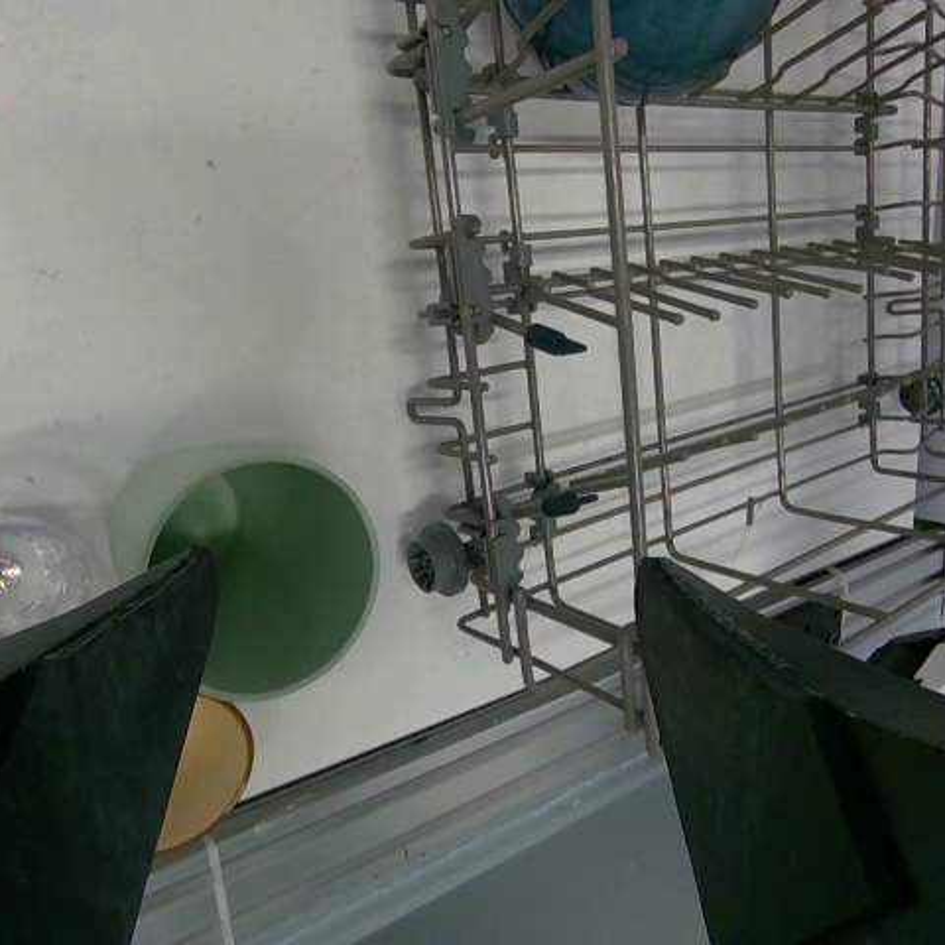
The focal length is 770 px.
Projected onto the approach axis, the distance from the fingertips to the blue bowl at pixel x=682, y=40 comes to twenty-one centimetres.
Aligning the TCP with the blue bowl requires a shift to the right.
